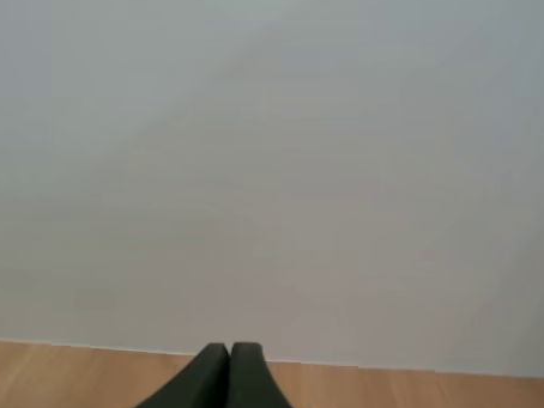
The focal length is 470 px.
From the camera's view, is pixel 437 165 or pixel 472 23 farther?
pixel 437 165

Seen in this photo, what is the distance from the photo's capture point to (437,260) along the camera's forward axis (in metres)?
0.41

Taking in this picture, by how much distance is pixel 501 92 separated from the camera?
363 mm

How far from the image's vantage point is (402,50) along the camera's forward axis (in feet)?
1.17

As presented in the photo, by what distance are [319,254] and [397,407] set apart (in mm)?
149

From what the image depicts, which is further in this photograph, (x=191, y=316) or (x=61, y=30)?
(x=191, y=316)

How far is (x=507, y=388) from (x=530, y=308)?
0.08 meters

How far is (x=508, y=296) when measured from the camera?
412mm

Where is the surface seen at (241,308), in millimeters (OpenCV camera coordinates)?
(-28, 97, 428)

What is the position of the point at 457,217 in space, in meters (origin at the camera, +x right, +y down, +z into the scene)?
(0.158, 0.011, 0.393)

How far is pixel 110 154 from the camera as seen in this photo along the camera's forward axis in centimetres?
38.9

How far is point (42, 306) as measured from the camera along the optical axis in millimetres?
440

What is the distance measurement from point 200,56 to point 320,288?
22.1cm

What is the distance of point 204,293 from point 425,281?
7.96 inches

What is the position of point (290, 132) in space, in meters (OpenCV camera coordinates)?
(0.015, -0.057, 0.377)

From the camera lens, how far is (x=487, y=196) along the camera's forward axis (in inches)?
15.21

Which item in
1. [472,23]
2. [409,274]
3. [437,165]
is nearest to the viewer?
[472,23]

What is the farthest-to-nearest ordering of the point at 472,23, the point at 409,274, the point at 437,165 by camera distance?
the point at 409,274, the point at 437,165, the point at 472,23

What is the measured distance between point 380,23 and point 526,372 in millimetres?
354

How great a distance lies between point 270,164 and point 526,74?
21.2 centimetres

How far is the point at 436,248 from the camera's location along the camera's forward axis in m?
0.40

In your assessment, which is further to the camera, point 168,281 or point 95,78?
point 168,281

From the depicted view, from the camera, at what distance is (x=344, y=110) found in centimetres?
37.1
